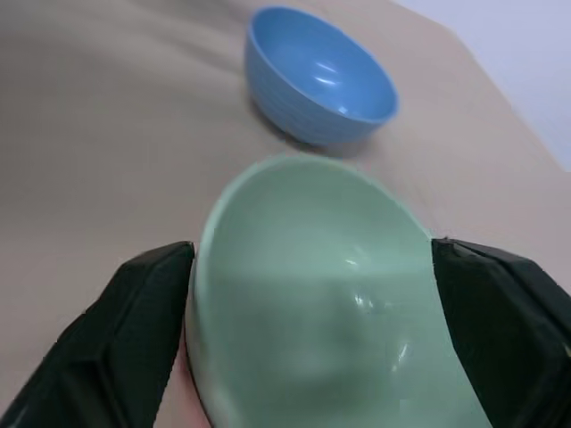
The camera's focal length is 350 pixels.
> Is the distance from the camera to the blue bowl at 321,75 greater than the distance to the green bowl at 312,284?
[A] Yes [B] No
[A] Yes
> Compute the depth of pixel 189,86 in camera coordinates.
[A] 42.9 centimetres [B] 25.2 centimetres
[B] 25.2 centimetres
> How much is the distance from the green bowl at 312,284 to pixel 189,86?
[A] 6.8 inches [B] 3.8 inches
[A] 6.8 inches
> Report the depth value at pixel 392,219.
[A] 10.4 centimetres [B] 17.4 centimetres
[B] 17.4 centimetres
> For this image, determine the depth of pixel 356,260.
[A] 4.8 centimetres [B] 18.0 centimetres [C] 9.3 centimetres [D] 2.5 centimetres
[B] 18.0 centimetres
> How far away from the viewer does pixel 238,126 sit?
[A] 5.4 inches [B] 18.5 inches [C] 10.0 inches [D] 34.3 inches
[C] 10.0 inches
